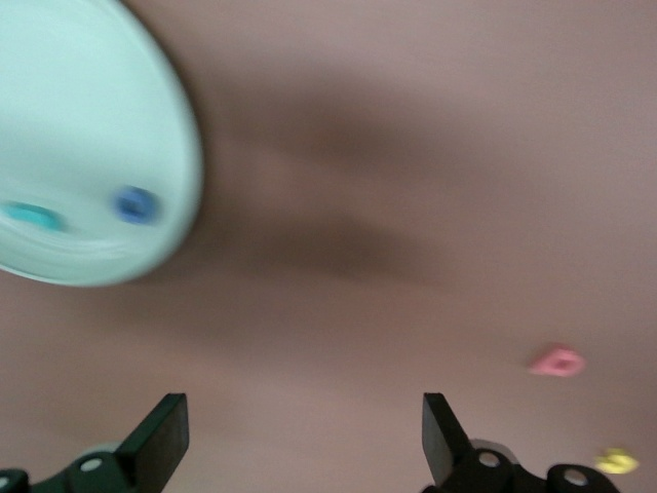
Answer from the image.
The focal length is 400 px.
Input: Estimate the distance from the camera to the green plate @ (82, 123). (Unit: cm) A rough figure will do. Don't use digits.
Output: twenty-five centimetres
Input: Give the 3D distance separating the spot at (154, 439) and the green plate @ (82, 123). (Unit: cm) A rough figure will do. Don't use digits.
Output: twenty-one centimetres
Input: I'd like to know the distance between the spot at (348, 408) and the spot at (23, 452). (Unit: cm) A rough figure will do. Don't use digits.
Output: thirty-four centimetres
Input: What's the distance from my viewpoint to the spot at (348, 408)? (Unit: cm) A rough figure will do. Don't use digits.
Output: thirty-six centimetres
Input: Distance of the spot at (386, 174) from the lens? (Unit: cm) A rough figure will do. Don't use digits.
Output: twenty-six centimetres
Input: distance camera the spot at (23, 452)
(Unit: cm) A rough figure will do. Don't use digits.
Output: forty-one centimetres
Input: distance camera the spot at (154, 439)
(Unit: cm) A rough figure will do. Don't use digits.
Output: twelve centimetres
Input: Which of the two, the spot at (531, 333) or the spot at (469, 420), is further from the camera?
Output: the spot at (469, 420)
